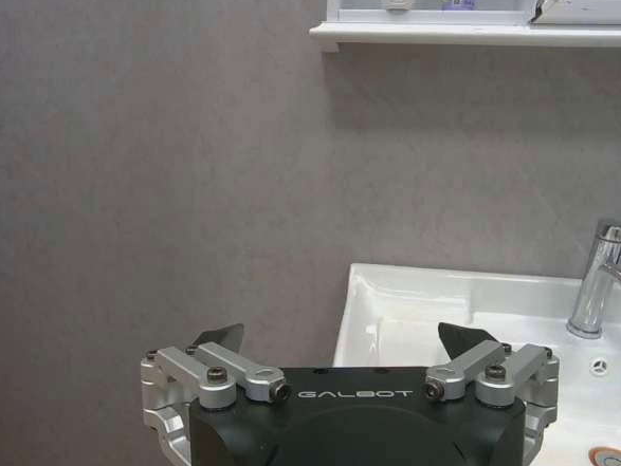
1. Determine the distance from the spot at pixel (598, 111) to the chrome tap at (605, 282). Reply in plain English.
Straight-line distance, the spot at pixel (598, 111) to the chrome tap at (605, 282): 269 mm.
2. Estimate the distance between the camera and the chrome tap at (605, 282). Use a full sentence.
The camera sees the chrome tap at (605, 282) at a depth of 620 mm.
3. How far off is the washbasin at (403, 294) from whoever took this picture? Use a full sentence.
The washbasin at (403, 294) sits 713 mm from the camera.
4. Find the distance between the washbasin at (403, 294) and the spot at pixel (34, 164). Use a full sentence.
Taking depth into account, the washbasin at (403, 294) and the spot at pixel (34, 164) are 731 mm apart.
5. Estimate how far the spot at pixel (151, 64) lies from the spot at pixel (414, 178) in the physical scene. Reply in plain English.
Straight-line distance, the spot at pixel (414, 178) to the spot at pixel (151, 64): 493 mm.
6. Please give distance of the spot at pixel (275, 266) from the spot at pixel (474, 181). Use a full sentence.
The segment joining the spot at pixel (275, 266) and the spot at pixel (474, 181) has a length of 390 mm.
